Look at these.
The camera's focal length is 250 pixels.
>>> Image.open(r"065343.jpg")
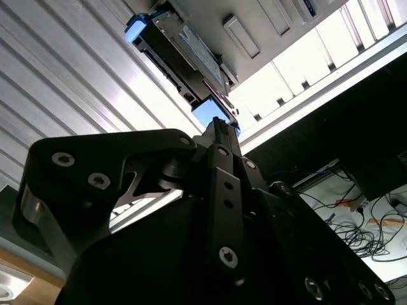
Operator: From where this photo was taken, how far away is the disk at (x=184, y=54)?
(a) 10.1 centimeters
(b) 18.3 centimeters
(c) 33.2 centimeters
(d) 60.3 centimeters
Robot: (b) 18.3 centimeters
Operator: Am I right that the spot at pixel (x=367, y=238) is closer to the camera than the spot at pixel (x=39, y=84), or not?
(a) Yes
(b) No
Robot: (b) No
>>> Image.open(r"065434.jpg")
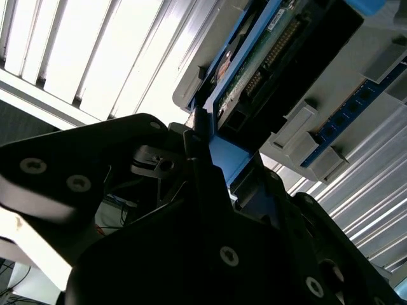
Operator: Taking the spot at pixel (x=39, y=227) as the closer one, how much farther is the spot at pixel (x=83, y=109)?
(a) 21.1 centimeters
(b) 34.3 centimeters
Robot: (a) 21.1 centimeters
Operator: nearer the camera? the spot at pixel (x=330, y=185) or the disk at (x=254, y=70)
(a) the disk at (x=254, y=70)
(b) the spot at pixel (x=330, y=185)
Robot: (a) the disk at (x=254, y=70)
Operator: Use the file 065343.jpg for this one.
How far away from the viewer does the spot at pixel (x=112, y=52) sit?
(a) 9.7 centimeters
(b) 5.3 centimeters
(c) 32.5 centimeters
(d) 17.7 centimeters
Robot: (c) 32.5 centimeters
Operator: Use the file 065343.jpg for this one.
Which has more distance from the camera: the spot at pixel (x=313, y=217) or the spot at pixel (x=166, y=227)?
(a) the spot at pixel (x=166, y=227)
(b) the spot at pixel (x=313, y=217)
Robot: (b) the spot at pixel (x=313, y=217)
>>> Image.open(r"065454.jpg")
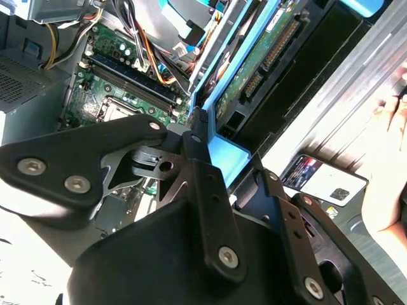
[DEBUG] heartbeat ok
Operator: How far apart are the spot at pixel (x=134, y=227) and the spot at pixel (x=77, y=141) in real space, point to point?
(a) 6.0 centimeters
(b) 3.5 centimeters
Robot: (b) 3.5 centimeters
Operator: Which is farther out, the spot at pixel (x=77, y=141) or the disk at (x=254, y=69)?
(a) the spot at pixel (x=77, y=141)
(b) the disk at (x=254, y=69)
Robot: (b) the disk at (x=254, y=69)
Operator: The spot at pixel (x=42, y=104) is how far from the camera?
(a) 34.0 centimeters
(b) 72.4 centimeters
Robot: (a) 34.0 centimeters
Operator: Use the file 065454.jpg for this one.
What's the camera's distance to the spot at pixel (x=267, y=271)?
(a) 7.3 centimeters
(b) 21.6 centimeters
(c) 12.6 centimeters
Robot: (a) 7.3 centimeters
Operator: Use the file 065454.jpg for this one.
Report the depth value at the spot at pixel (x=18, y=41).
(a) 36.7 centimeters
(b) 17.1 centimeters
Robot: (a) 36.7 centimeters
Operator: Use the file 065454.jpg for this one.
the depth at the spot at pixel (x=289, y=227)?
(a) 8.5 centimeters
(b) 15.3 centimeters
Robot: (a) 8.5 centimeters
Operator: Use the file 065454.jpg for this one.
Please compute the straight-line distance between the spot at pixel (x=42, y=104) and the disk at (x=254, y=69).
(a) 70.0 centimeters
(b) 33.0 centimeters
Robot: (b) 33.0 centimeters
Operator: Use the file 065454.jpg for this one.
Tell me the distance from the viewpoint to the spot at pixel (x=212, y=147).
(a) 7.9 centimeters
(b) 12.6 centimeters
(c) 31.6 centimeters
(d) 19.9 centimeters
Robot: (b) 12.6 centimeters
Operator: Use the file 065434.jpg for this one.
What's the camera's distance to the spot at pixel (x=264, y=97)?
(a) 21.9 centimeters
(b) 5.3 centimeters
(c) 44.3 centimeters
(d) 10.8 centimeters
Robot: (d) 10.8 centimeters
